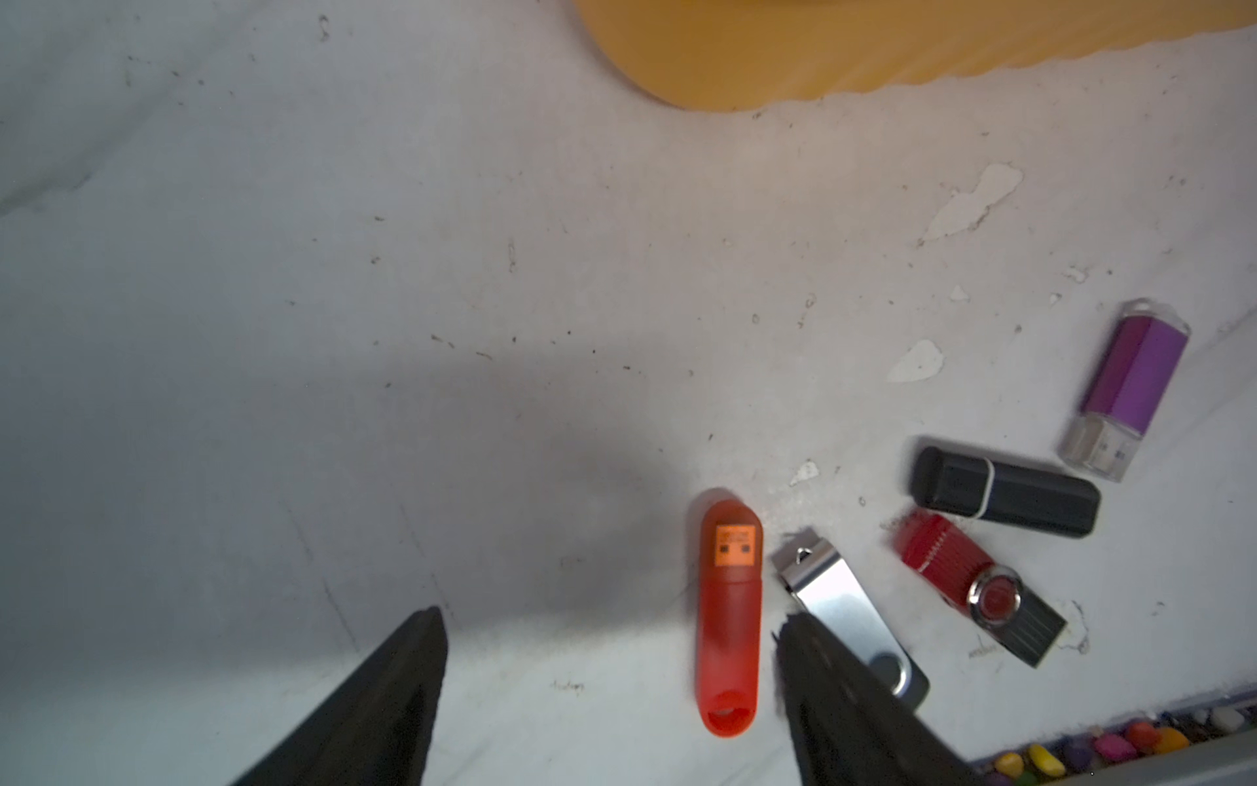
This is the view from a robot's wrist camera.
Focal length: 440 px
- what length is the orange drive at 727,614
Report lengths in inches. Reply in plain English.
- At full length, the orange drive at 727,614 measures close to 2.6 in.
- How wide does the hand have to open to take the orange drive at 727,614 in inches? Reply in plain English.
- The orange drive at 727,614 is roughly 0.7 in across.
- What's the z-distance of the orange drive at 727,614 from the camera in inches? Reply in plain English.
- From where the picture was taken, the orange drive at 727,614 is about 4.8 in away.
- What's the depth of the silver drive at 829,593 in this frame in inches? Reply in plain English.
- In this image, the depth of the silver drive at 829,593 is roughly 5.1 in.
